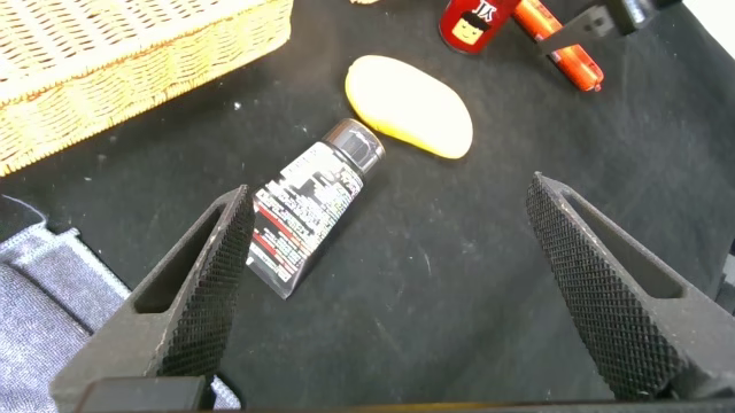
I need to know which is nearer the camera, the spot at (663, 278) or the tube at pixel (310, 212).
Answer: The spot at (663, 278) is nearer the lens.
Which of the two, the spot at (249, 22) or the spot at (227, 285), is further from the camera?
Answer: Farther: the spot at (249, 22)
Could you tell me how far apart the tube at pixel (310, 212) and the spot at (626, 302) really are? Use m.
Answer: approx 0.206 m
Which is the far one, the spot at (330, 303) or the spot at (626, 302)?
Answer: I think the spot at (330, 303).
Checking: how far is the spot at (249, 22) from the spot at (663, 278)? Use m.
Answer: My estimate is 0.290 m.
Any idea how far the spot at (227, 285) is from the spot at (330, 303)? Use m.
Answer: They're about 0.179 m apart.
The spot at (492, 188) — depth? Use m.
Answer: The depth is 0.347 m.
